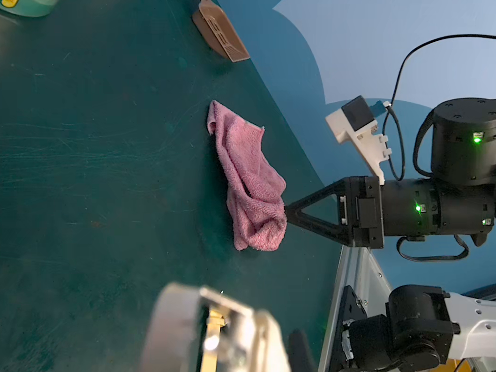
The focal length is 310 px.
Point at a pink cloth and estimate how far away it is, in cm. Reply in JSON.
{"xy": [257, 185], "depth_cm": 38.2}
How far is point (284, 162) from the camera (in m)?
0.555
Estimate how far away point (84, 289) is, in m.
0.213
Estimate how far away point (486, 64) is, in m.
0.559
